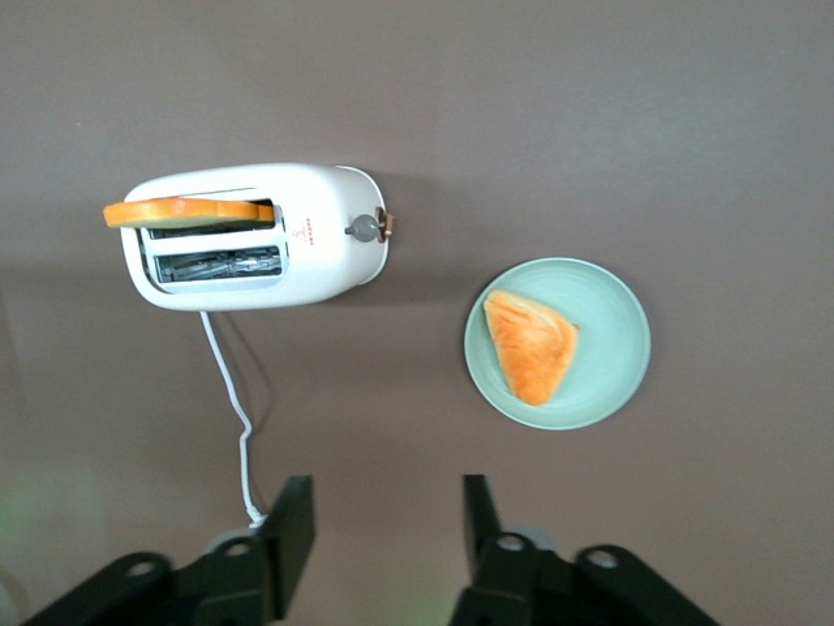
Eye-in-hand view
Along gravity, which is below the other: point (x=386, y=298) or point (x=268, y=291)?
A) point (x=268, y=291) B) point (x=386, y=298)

B

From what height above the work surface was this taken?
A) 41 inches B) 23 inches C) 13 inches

B

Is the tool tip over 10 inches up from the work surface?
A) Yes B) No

A

